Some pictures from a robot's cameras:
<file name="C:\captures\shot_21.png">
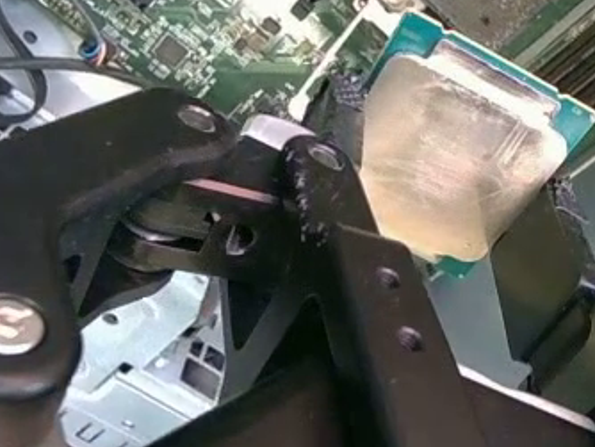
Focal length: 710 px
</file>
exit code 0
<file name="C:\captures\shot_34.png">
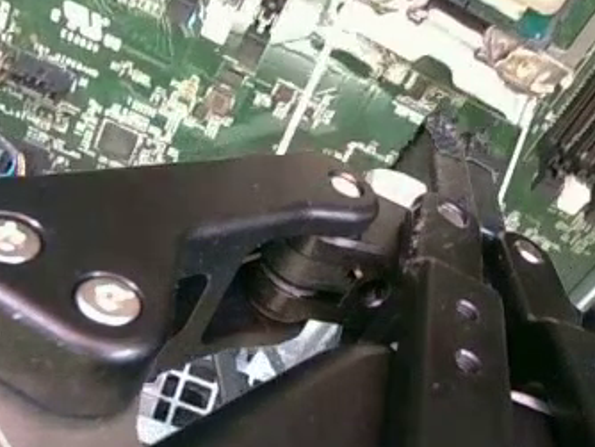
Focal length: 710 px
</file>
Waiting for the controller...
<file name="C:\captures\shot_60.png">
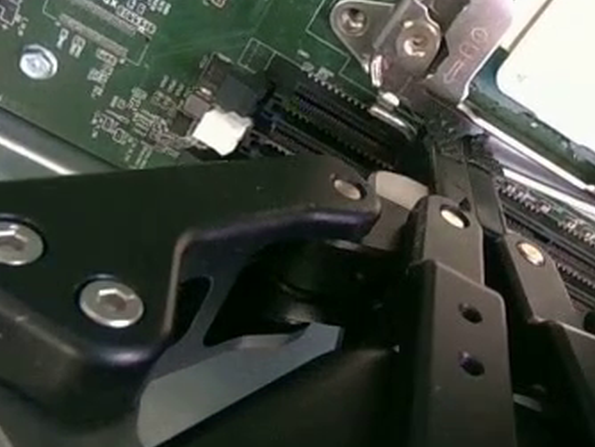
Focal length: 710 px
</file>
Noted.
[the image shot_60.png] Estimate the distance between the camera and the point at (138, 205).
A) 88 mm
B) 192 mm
A
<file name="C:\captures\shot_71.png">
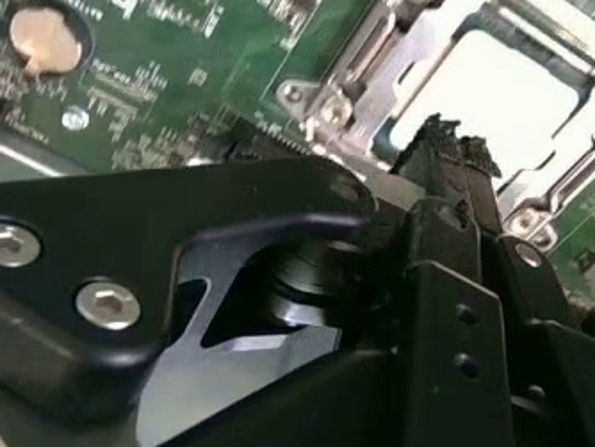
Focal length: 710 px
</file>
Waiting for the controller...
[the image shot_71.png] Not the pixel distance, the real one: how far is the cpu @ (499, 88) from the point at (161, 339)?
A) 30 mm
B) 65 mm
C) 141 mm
C
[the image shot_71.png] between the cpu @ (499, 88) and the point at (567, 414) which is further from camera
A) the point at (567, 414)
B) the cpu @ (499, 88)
B
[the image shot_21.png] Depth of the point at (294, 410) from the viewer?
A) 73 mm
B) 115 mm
A
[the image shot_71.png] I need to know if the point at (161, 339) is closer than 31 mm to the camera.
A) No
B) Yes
A
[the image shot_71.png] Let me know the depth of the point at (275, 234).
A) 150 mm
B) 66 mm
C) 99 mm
C
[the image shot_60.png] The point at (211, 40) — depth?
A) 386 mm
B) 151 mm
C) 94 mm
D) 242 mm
B
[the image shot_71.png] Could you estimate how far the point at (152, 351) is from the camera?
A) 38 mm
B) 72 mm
B
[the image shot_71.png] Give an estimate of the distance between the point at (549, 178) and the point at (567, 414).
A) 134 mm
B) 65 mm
A
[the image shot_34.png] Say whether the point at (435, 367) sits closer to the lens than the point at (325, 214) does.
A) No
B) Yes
B
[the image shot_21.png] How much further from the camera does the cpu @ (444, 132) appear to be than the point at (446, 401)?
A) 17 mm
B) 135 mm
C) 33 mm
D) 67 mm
D
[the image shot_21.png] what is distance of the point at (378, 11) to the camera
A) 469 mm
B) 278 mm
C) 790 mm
B
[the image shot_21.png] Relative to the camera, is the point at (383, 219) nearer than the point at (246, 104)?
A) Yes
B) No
A
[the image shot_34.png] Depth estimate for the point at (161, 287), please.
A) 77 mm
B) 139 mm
A
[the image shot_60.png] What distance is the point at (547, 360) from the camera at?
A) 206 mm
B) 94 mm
B
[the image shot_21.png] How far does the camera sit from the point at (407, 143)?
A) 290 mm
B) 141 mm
B
